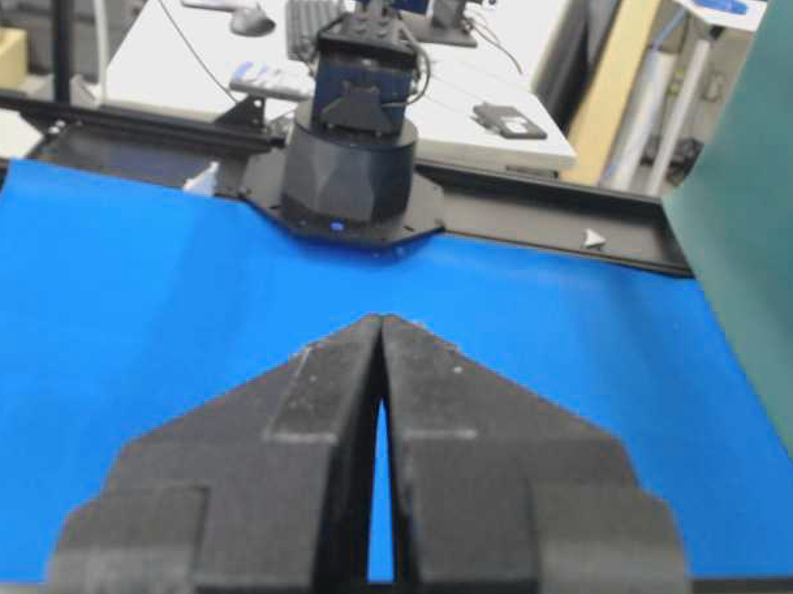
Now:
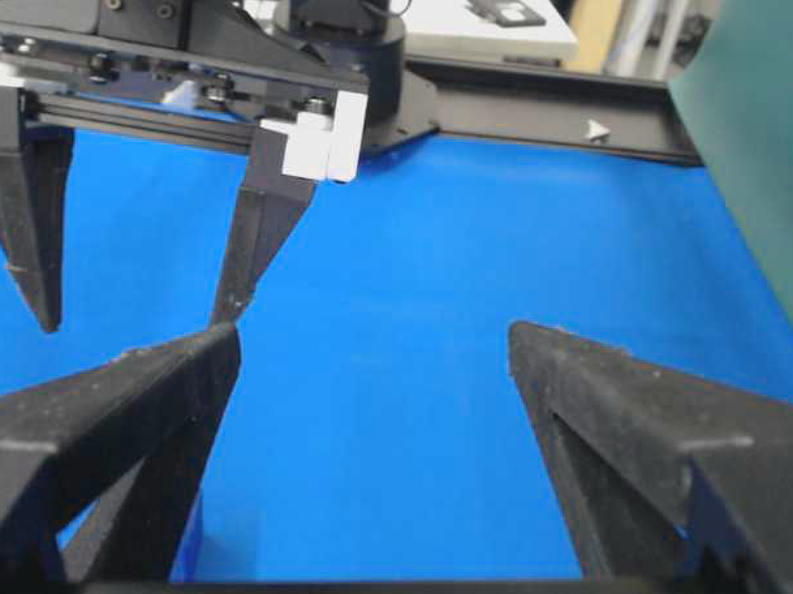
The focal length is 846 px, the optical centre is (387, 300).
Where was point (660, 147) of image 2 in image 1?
[653, 258]
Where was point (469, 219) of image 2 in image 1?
[469, 314]
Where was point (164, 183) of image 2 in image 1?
[182, 262]
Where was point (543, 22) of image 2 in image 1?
[544, 136]
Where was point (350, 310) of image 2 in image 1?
hidden
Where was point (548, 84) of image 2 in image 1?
[548, 193]
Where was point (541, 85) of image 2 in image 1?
[541, 194]
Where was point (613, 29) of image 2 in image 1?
[610, 146]
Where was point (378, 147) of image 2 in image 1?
[385, 242]
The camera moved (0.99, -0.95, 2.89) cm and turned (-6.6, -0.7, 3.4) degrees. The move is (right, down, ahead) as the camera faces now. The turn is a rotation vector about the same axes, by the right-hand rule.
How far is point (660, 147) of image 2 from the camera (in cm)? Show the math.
Match in image 1: (653, 258)
Lens distortion: small
With the camera's turn undone = (653, 258) rotated by (6.6, 0.7, -3.4) degrees = (662, 143)
Disparity in y = 143 - 147 = -4 px, too small to triangulate
Depth ≈ 82.4 cm
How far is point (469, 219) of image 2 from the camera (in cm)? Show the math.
Match in image 1: (469, 314)
Lens distortion: small
With the camera's turn undone = (469, 314) rotated by (6.6, 0.7, -3.4) degrees = (478, 211)
Disparity in x = 478 - 469 = 9 px, too small to triangulate
Depth ≈ 69.1 cm
